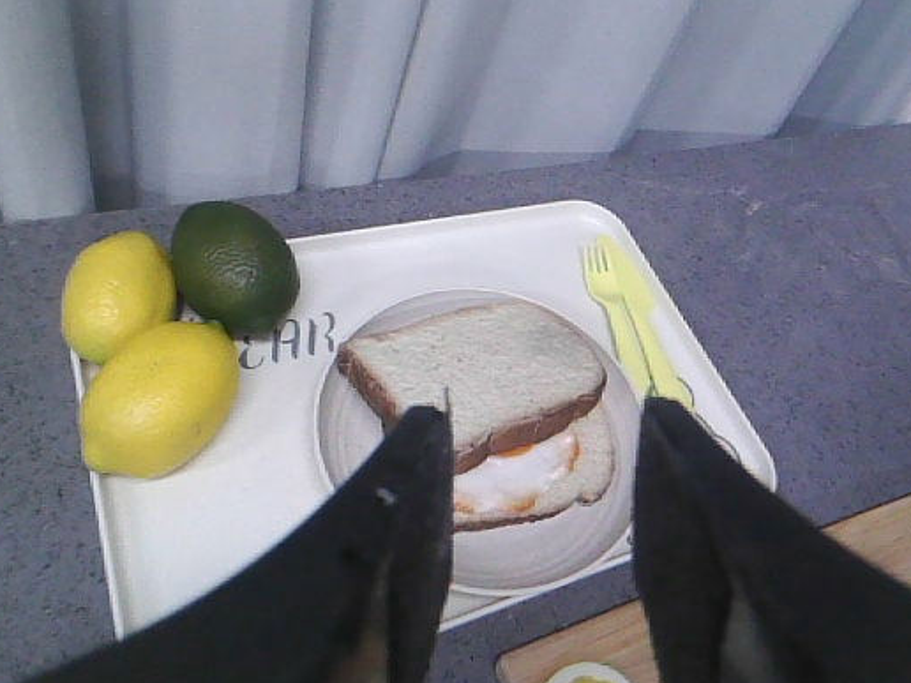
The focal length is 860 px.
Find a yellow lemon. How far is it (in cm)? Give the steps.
Position in the image: (158, 401)
Opposite edges: (114, 356), (204, 446)
Size in the image = √((204 − 114)² + (446 − 356)²) = 127 px
Actual size ≈ 6.3 cm
Depth = focal length × actual size ÷ size in the image = 860 × 6.3 ÷ 127 = 42.7 cm
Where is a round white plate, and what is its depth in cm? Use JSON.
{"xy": [518, 558], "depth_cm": 47.2}
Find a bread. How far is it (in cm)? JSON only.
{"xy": [514, 373], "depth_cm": 50.4}
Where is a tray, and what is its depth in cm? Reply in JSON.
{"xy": [180, 532], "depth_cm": 44.1}
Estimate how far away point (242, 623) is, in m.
0.07
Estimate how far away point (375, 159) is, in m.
0.63
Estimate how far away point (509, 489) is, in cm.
47.8
